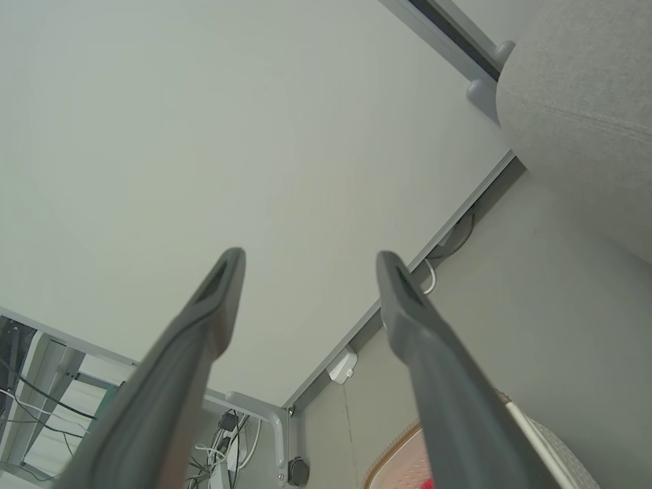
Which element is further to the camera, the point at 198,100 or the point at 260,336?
the point at 260,336

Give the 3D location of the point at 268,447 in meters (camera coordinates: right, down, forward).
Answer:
(-0.190, 0.671, 1.081)

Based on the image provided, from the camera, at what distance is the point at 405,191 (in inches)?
27.61

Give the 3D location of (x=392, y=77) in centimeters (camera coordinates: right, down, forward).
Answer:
(11.8, -30.0, 59.4)

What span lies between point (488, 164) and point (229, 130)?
0.527 m

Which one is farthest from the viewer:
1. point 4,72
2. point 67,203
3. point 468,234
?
point 468,234

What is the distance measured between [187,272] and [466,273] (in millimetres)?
618

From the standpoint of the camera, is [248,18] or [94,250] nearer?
[248,18]

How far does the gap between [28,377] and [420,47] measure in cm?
127.0

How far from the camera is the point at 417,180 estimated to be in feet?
2.273

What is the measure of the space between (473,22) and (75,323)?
1.046 m

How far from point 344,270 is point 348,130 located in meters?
0.312

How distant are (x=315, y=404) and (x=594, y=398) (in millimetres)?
715

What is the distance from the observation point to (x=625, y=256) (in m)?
0.490

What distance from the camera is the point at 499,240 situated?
70.5 centimetres

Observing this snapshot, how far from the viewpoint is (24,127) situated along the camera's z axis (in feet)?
1.807

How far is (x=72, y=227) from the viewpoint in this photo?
0.649 meters

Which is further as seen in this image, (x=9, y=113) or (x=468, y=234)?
(x=468, y=234)

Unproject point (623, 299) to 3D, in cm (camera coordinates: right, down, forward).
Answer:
(41.8, 7.8, 46.6)

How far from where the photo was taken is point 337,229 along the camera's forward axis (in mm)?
723

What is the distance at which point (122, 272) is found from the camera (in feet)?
2.328

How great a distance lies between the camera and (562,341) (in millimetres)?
510

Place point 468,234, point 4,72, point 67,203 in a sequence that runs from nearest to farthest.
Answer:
1. point 4,72
2. point 67,203
3. point 468,234
